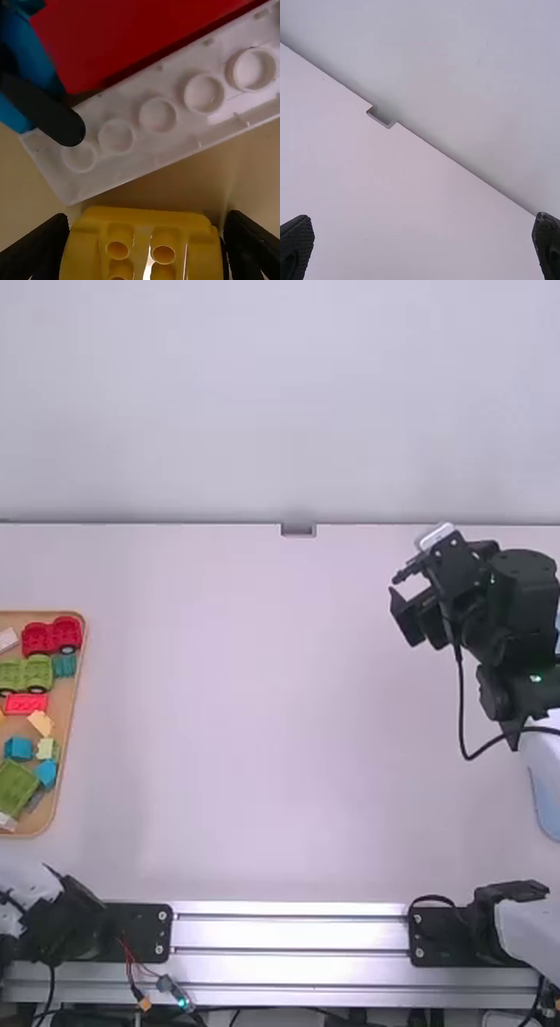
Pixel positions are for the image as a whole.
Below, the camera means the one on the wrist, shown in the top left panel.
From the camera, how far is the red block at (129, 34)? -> about 5.1 cm
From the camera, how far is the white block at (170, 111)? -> about 7.4 cm
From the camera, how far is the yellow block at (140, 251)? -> about 8.1 cm
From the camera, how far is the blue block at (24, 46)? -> about 6.6 cm
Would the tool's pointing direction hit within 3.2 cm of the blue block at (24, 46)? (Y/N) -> N
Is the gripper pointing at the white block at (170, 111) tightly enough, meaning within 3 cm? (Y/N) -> N
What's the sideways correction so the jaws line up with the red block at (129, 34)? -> 0.4 cm left
